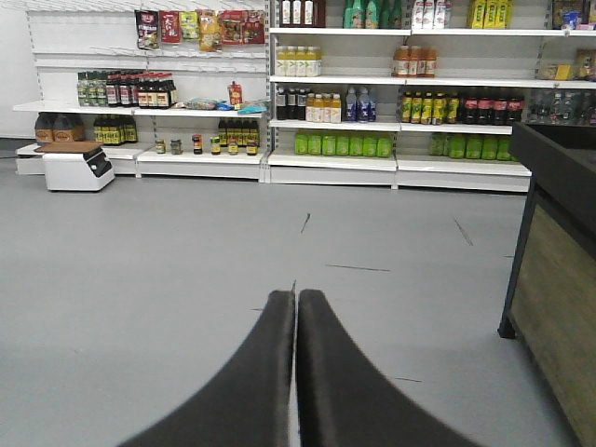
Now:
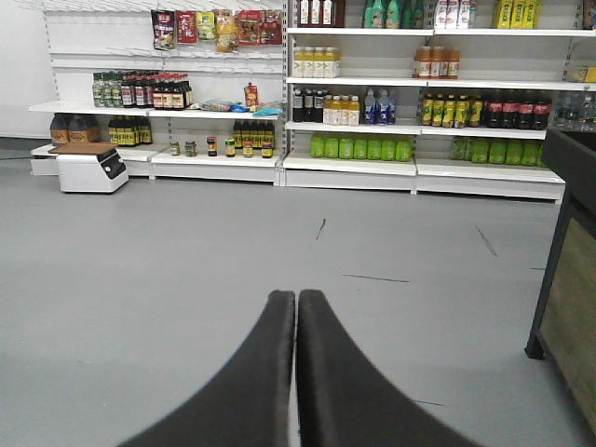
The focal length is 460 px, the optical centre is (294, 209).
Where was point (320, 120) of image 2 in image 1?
[303, 118]
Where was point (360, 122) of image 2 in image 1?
[342, 119]
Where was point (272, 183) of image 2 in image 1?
[257, 180]
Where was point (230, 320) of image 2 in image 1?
[220, 309]
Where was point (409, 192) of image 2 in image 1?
[390, 187]
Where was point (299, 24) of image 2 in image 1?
[281, 24]
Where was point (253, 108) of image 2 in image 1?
[238, 106]
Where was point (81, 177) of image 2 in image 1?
[67, 175]
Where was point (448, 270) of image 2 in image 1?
[427, 259]
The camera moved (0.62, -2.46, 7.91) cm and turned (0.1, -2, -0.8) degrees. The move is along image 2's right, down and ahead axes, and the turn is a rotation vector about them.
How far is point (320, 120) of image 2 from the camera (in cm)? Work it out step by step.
Match in image 1: (303, 118)
Lens distortion: small
With the camera's turn undone = (303, 118) rotated by (-0.1, 2, 0.8) degrees = (320, 119)
Disparity in y = 119 - 120 = -1 px, too small to triangulate
Depth ≈ 310.4 cm
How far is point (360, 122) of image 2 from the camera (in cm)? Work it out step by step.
Match in image 1: (342, 119)
Lens distortion: small
With the camera's turn undone = (342, 119) rotated by (-0.1, 2, 0.8) degrees = (360, 120)
Disparity in y = 120 - 122 = -2 px, too small to triangulate
Depth ≈ 307.1 cm
